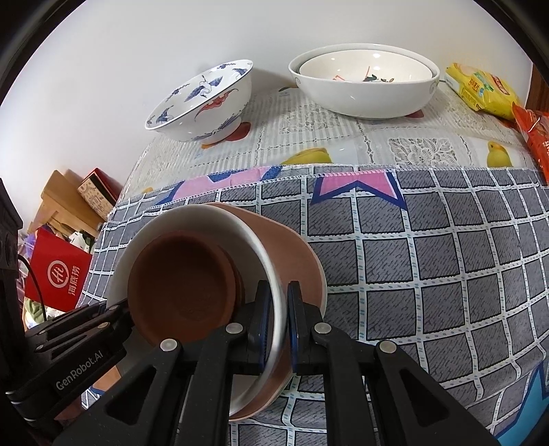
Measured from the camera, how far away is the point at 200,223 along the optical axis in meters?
0.12

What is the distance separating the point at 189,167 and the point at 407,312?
0.30 m

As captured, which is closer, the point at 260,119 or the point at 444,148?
the point at 444,148

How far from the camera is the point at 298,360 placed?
0.06m

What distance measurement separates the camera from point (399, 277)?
0.427 ft

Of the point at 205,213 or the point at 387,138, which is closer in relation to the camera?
the point at 205,213

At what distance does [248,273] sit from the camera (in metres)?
0.12

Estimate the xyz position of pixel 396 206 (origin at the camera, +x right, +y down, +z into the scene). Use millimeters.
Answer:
(96, -22, 153)

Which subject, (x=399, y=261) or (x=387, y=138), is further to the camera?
(x=387, y=138)

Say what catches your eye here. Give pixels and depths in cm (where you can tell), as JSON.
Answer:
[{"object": "brown plate", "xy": [292, 250], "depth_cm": 12.3}, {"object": "red box", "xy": [57, 274]}, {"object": "white plate", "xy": [192, 216], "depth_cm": 11.8}]

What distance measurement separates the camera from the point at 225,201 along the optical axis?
198 millimetres

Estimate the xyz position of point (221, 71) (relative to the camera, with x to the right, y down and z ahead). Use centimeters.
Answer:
(-9.9, -27.8, 27.3)

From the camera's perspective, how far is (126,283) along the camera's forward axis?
11.7 centimetres

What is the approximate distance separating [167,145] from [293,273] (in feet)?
1.21

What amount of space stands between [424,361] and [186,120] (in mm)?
316

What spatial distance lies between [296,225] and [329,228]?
1.05 inches

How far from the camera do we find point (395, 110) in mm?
170

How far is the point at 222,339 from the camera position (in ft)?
0.23
